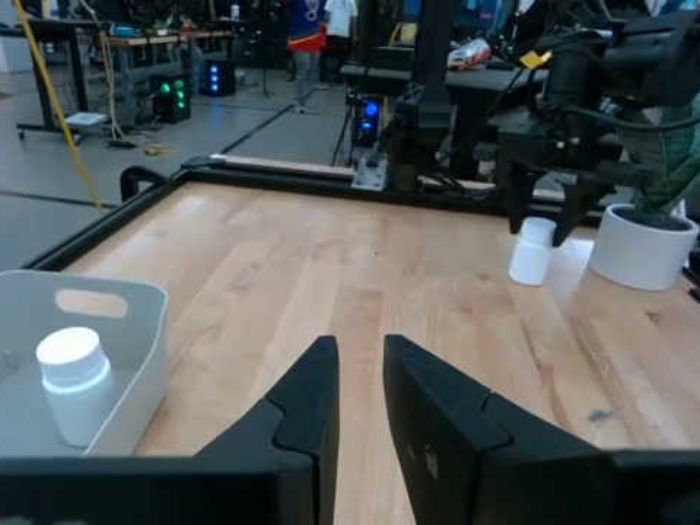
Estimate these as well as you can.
Q: what depth is the point at <152, 271> at
Answer in cm. Number only.
A: 52
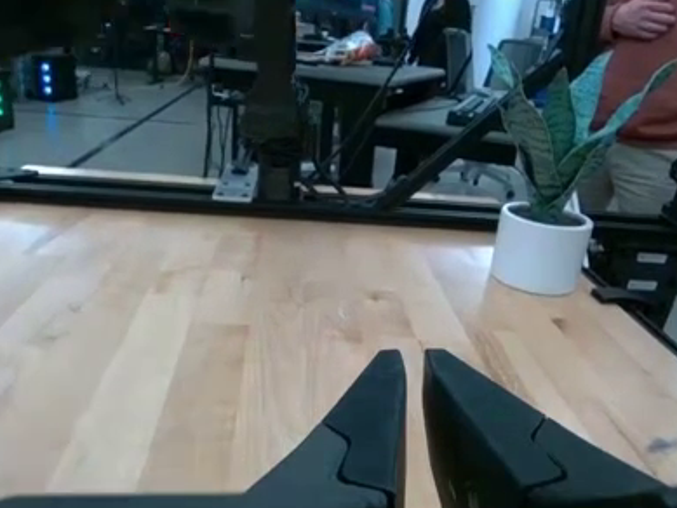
Q: what depth is the point at <529, 345> at
Answer in cm. Number only.
A: 49
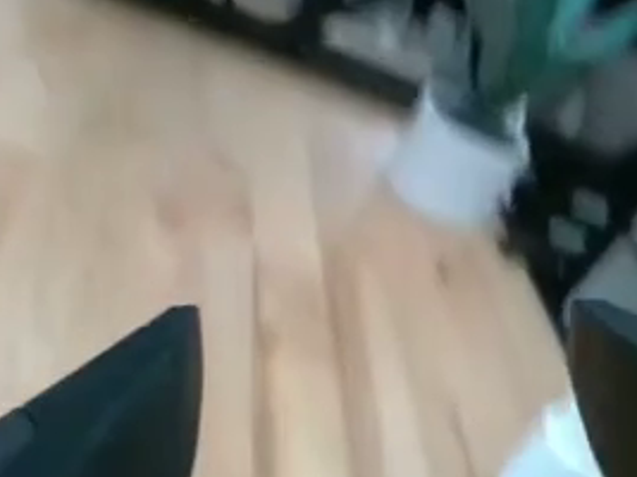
Q: what depth is the point at <537, 265> at
Answer in cm. Number only.
A: 65
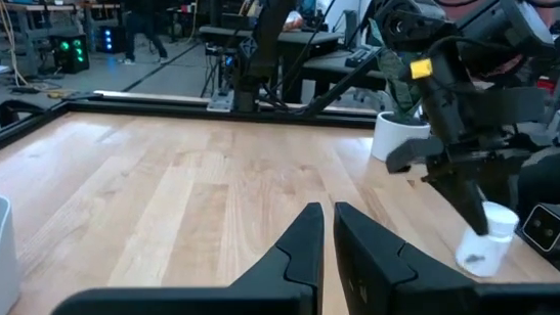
Q: what depth is the point at <61, 299> at
Answer in cm. Number only.
A: 29
